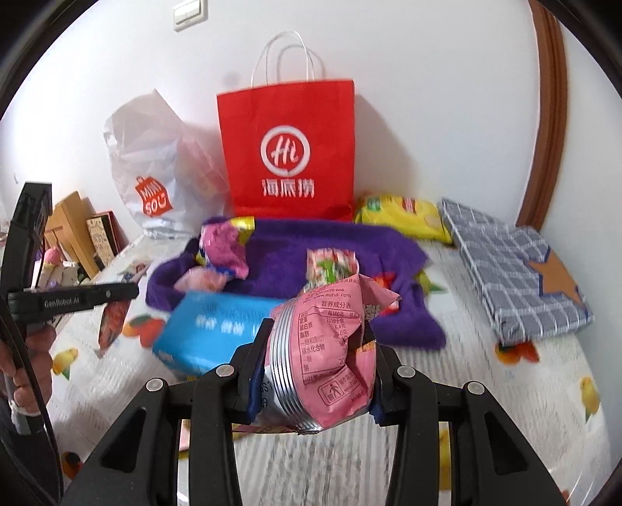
* **more distant of the point at (331,184) / the pink pouch at (327,350):** The point at (331,184).
* **the point at (306,224) depth:** 403mm.
* **depth of the point at (349,382):** 74mm.
